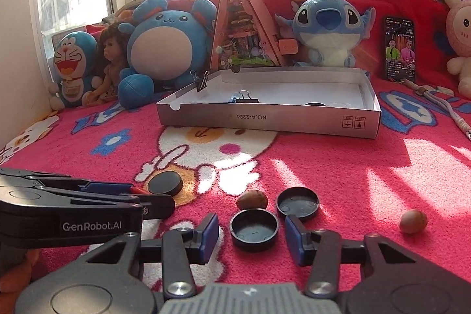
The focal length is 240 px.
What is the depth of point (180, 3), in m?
0.489
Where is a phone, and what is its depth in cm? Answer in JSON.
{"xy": [400, 35], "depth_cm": 42.2}
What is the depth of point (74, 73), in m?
0.543
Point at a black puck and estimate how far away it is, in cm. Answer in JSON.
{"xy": [253, 228], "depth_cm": 16.4}
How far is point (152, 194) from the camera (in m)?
0.163
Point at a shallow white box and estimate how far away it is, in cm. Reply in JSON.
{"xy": [282, 90], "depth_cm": 42.6}
